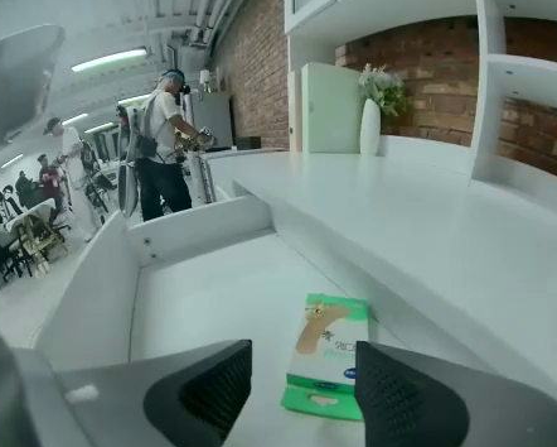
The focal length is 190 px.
**Question:** Point (145, 225) or point (236, 125), farther from camera?
a) point (236, 125) b) point (145, 225)
**Answer:** a)

**Question:** Point (305, 273) or point (190, 318), farther from camera?
a) point (190, 318) b) point (305, 273)
**Answer:** b)

**Question:** Point (208, 235) or point (177, 313), farther from camera?
a) point (177, 313) b) point (208, 235)
**Answer:** b)

**Question:** does the camera sit more than 200 mm from point (260, 201)
a) No b) Yes
**Answer:** b)

